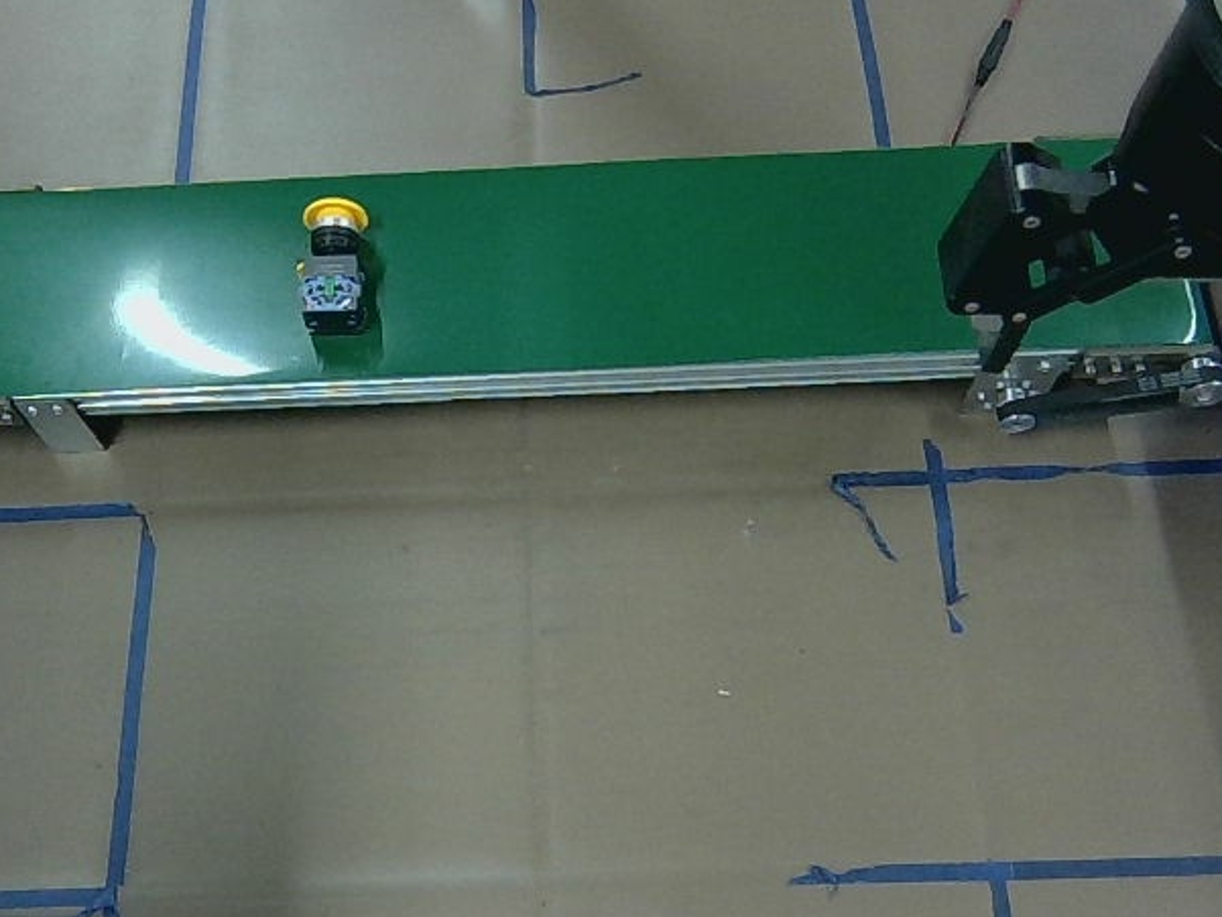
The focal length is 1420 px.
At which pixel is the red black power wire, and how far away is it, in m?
(993, 53), 1.003 m
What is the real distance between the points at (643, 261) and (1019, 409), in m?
0.246
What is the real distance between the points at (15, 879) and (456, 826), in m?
0.251
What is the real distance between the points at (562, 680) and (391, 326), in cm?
23.7
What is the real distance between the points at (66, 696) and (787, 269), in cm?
50.6
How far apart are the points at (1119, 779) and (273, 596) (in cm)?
50.1
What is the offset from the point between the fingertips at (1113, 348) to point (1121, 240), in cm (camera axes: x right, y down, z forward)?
-3.1, -2.5, -8.0
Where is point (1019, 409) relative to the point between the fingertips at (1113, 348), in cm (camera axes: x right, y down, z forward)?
8.4, -0.2, 32.9
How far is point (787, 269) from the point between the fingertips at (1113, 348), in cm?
34.6
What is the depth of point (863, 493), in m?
0.869
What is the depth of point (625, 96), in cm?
100.8
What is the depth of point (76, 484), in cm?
90.5
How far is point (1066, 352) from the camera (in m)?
0.836
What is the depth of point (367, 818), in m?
0.806
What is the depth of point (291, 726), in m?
0.832
